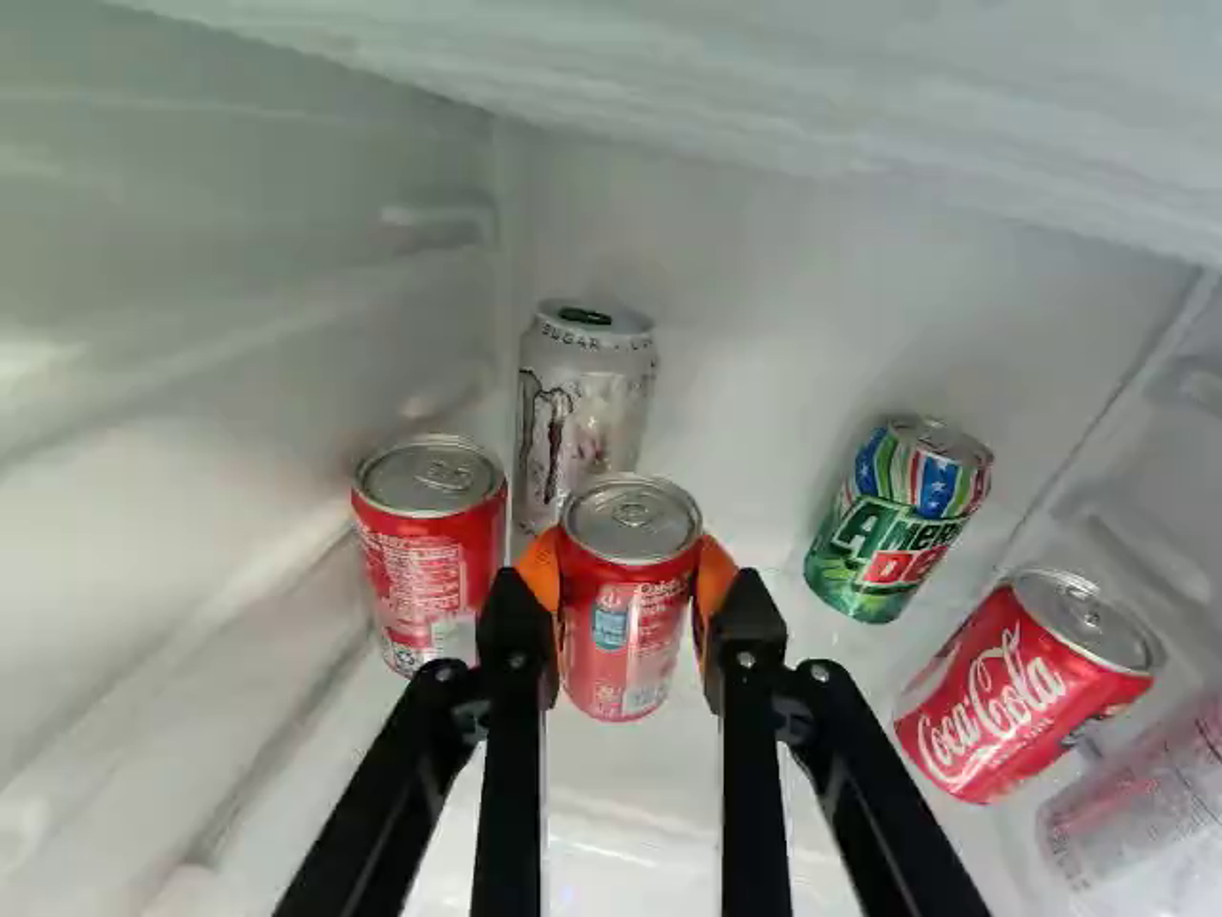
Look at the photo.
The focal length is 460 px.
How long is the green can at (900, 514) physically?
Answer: 12.5cm
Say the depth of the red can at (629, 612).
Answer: 12.8cm
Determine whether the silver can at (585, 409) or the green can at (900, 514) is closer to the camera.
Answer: the silver can
